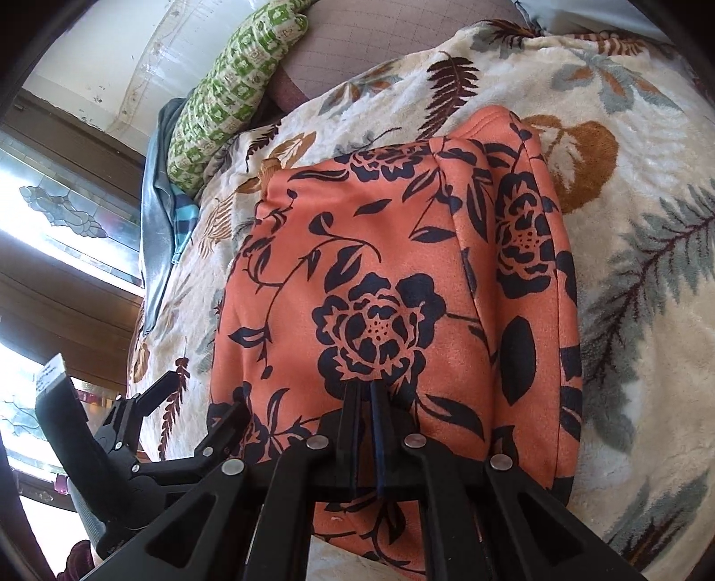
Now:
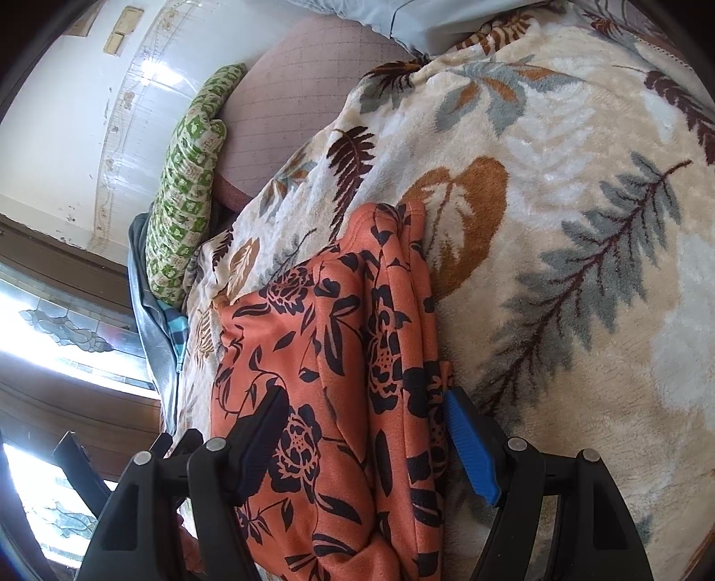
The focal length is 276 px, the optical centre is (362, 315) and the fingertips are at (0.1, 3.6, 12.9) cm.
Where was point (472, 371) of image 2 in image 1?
[593, 284]
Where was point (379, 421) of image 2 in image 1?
[514, 307]
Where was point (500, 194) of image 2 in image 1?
[611, 155]
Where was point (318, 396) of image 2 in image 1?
[451, 259]
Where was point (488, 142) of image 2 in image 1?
[600, 114]
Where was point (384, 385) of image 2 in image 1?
[527, 265]
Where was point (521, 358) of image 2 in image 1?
[638, 283]
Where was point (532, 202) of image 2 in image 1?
[637, 171]
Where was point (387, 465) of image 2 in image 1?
[526, 358]
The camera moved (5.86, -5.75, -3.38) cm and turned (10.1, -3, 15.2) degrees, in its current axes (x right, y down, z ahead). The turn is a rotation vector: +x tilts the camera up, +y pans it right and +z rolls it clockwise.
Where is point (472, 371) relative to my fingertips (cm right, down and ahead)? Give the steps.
In image 1: (593, 284)
Lens distortion: too large to triangulate
Estimated depth ≈ 13.5 cm
Right of the camera ≈ 5.7 cm
Down from the camera ≈ 2.9 cm
From the fingertips = (right, down, depth) − fingertips = (5.7, 2.9, 13.5) − (0.1, 3.6, 12.9) = (5.6, -0.7, 0.6) cm
Between the fingers? no
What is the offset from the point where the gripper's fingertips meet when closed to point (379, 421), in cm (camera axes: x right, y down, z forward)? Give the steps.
In image 1: (514, 307)
Lens distortion: too large to triangulate
Estimated depth ≈ 13.1 cm
Right of the camera ≈ 0.8 cm
Down from the camera ≈ 5.3 cm
From the fingertips = (right, down, depth) − fingertips = (0.8, 5.3, 13.1) − (0.1, 3.6, 12.9) = (0.7, 1.7, 0.2) cm
Between the fingers? maybe
